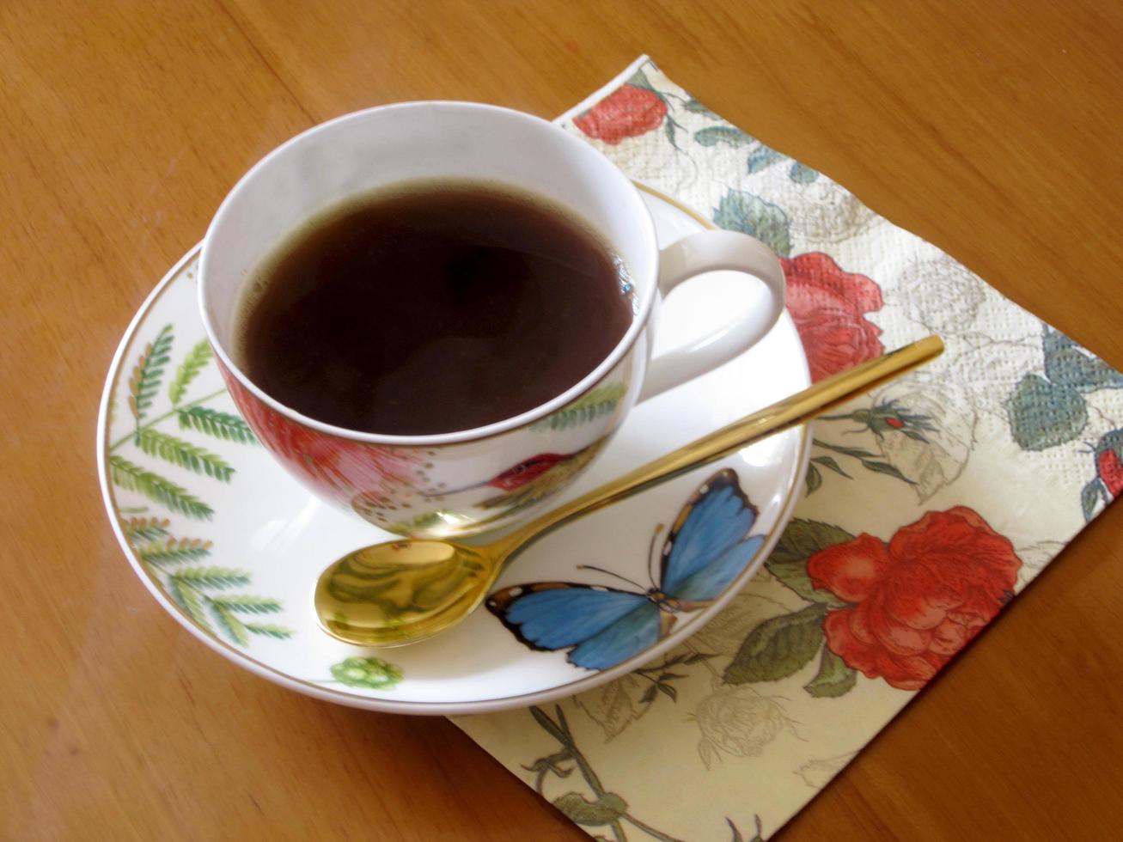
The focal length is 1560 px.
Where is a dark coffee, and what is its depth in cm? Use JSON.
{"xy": [430, 310], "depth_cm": 33.2}
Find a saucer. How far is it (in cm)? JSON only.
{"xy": [289, 535], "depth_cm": 32.4}
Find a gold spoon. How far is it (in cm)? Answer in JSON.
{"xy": [468, 574], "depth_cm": 31.6}
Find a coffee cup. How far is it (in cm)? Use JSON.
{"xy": [500, 447], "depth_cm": 28.7}
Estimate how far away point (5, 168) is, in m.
0.38
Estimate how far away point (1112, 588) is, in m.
0.33
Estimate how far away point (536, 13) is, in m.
0.41
